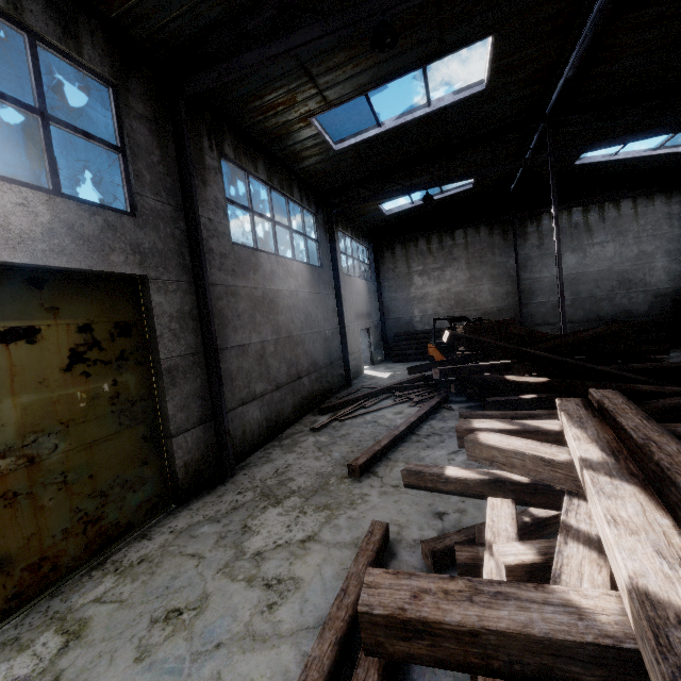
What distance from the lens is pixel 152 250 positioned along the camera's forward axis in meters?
5.67

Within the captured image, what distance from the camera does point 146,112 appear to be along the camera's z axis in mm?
5793

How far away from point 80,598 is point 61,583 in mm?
510

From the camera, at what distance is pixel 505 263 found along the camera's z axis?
1920 cm

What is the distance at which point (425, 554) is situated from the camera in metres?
3.82

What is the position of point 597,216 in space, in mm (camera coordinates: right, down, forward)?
(13301, -6417, 17625)

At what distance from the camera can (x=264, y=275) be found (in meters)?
8.93

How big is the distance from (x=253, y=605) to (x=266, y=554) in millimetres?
768

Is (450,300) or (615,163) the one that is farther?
(450,300)

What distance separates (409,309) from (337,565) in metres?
18.3

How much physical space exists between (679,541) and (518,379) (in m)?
7.45

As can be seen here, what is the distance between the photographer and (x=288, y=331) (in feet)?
32.6

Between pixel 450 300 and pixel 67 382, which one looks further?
pixel 450 300

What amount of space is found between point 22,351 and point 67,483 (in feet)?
5.76

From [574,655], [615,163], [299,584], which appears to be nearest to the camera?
[574,655]

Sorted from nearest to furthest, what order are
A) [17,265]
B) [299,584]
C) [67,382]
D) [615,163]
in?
[299,584] → [17,265] → [67,382] → [615,163]

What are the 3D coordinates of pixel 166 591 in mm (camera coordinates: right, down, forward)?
(-1977, 2847, 3869)

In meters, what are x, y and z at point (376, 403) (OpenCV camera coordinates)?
(1.15, 2.04, 10.96)

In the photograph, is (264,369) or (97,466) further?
(264,369)

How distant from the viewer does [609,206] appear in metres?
17.4

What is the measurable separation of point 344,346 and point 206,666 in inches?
456

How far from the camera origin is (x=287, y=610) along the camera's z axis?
3418mm

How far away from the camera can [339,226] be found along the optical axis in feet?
50.7
